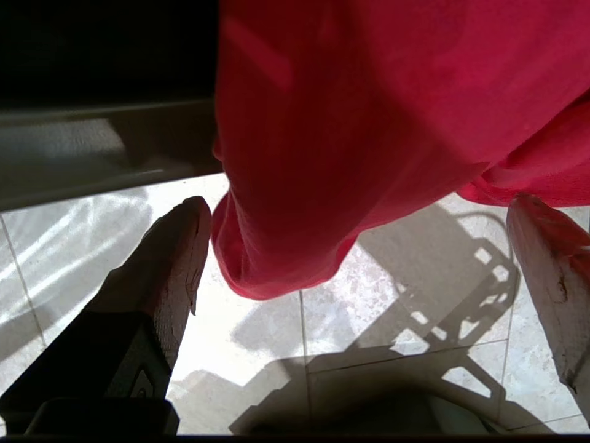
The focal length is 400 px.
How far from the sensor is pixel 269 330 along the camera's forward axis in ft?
1.86

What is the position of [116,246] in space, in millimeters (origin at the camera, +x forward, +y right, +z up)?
(509, -220, -31)

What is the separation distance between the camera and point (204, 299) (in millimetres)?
541

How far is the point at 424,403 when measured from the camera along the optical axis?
1.961 feet

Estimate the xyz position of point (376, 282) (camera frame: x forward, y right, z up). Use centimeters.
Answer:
(56.1, 11.7, -8.7)

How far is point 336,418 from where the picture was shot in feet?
2.06

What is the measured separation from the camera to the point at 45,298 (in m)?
0.52

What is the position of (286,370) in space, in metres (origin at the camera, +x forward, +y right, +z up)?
(0.589, -0.012, -0.221)

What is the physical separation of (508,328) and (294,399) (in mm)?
361

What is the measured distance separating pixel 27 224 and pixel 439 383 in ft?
2.06

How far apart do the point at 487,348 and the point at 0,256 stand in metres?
0.69

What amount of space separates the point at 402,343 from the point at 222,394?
10.99 inches

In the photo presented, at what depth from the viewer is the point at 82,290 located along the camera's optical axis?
521mm

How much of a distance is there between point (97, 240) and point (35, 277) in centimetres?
8.8

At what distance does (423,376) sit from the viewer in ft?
2.05

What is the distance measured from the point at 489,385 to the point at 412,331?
0.20 meters

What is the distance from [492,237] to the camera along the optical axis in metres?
0.56

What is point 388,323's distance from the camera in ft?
1.92
